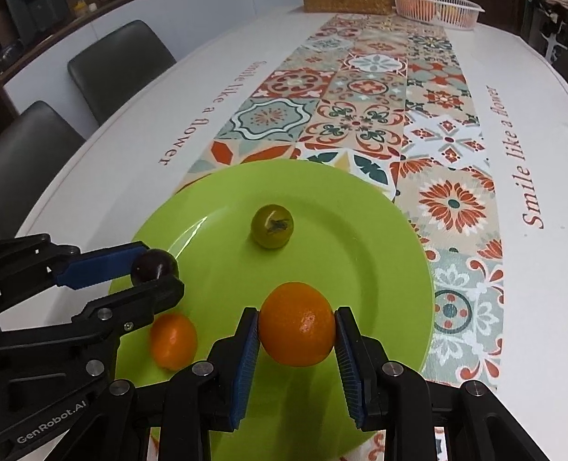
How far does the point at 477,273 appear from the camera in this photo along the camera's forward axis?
162 mm

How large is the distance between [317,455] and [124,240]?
234 mm

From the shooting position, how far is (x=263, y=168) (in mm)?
224

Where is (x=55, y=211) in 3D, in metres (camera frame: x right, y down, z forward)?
(-0.320, -0.029, 0.302)

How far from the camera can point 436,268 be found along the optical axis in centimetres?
17.1

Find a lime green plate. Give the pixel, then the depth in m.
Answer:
[367,235], 0.178 m

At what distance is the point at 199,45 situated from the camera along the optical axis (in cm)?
114.8

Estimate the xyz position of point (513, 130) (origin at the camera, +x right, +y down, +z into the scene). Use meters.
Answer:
(0.269, -0.122, 0.241)

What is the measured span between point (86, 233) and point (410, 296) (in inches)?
12.25

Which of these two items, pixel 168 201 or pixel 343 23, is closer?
pixel 168 201

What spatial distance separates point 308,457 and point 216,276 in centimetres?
13.0

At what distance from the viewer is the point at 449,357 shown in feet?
0.45

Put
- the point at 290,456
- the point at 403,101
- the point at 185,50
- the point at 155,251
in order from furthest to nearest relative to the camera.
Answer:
the point at 185,50
the point at 403,101
the point at 155,251
the point at 290,456

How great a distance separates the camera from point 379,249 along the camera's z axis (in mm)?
170

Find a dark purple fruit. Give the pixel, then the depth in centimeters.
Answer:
[153, 268], 14.1 centimeters

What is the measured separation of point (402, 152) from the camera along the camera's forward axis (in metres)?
0.24

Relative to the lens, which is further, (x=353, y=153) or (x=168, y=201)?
(x=353, y=153)

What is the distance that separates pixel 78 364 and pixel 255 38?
2.230 feet

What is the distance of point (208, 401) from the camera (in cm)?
6.6

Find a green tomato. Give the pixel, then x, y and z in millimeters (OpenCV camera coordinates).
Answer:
(272, 226), at (-7, -2, 181)

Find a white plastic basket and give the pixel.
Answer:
[438, 7]
